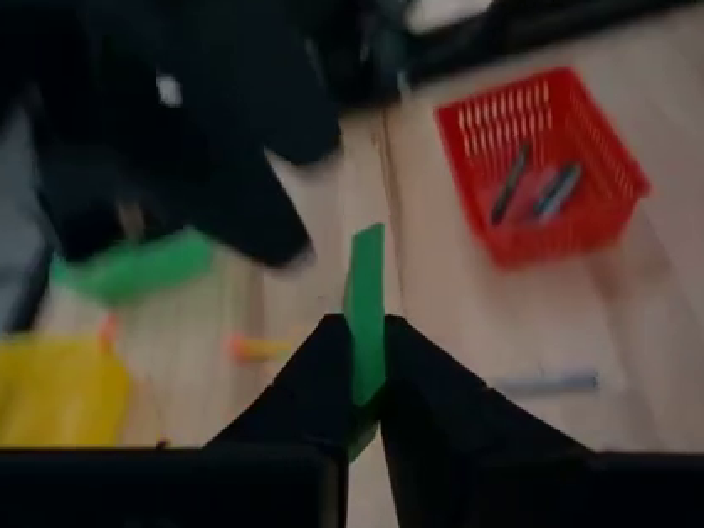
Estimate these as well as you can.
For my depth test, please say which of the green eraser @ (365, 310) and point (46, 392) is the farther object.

point (46, 392)

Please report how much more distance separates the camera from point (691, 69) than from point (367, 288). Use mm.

363

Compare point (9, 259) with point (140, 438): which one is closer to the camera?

point (140, 438)

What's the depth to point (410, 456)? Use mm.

79

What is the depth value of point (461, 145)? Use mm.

470

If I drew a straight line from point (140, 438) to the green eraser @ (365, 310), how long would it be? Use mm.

386

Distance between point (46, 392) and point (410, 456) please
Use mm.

504

